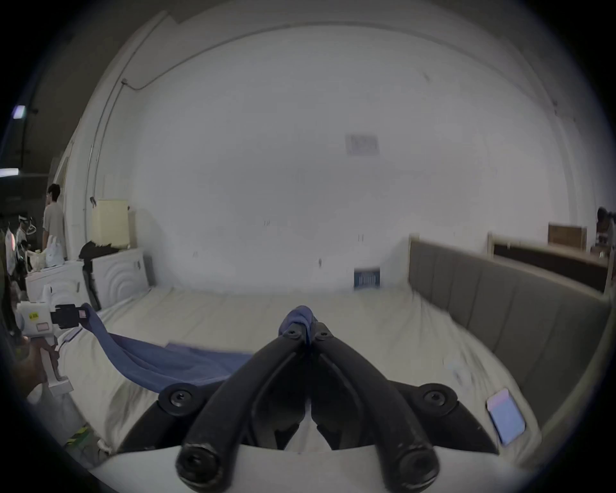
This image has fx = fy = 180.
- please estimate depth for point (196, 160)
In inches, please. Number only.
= 47.1
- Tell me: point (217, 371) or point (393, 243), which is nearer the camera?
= point (217, 371)
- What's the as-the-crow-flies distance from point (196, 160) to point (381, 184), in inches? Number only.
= 55.8
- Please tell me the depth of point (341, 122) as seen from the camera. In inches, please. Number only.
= 41.7
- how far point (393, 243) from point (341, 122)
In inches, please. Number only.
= 35.8
